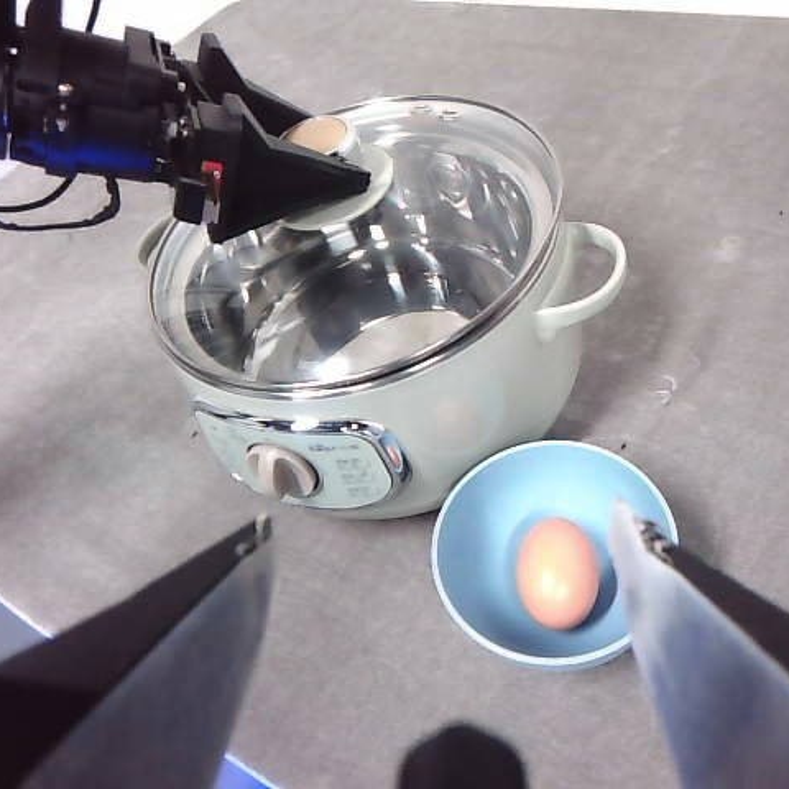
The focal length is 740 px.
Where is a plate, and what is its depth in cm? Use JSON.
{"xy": [479, 518], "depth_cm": 39.9}
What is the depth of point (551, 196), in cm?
39.5
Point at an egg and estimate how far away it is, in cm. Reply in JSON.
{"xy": [559, 572], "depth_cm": 36.8}
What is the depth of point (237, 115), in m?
0.315
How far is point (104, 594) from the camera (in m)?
0.458
